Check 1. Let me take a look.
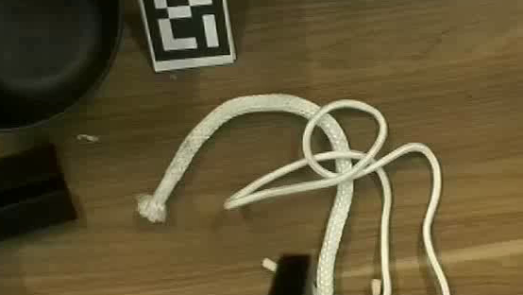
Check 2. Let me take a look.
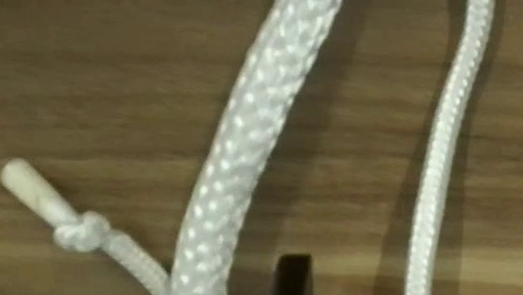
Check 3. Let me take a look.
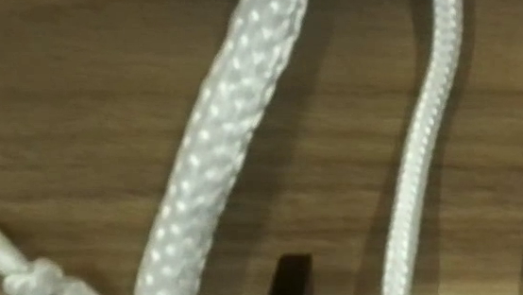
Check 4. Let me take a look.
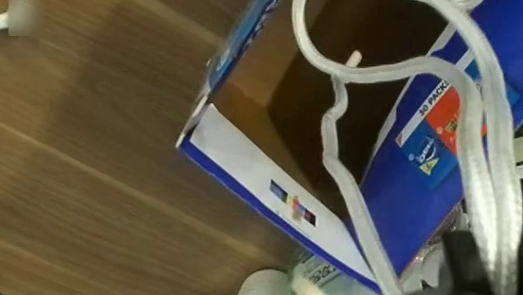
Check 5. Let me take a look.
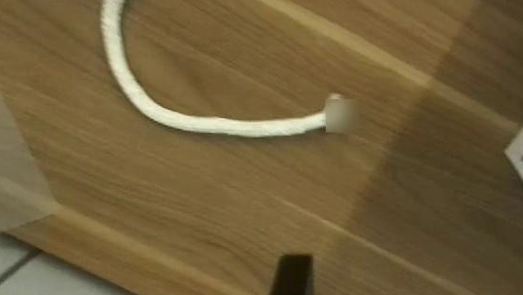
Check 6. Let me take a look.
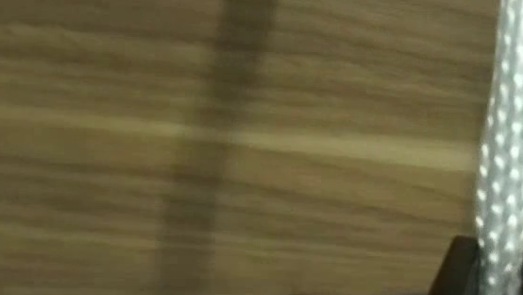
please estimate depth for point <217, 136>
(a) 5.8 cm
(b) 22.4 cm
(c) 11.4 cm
(b)

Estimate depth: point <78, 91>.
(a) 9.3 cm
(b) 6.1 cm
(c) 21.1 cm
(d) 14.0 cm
(c)

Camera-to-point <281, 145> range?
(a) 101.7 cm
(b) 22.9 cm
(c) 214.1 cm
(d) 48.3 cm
(b)

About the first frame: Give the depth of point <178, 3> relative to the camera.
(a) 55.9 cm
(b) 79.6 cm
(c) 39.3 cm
(a)

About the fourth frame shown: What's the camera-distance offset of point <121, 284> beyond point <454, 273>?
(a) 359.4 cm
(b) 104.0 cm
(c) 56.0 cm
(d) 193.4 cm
(c)

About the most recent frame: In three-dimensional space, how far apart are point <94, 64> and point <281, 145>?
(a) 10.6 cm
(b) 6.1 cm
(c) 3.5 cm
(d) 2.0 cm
(b)

